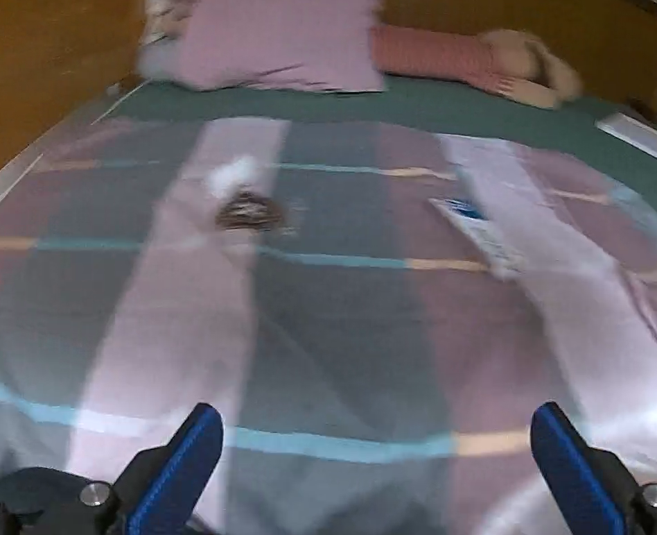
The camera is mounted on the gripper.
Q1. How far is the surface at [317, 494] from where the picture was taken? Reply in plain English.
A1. It's 0.242 meters away.

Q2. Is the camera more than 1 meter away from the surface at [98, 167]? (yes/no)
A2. No.

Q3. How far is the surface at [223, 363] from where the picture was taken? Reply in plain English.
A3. About 0.313 meters from the camera.

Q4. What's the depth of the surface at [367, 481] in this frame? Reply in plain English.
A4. Roughly 0.247 meters from the viewpoint.

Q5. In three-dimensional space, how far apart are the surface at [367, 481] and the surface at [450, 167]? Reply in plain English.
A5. roughly 0.497 meters

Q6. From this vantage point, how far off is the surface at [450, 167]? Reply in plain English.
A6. The depth is 0.618 meters.

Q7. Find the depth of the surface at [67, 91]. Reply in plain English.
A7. I'd say 0.673 meters.

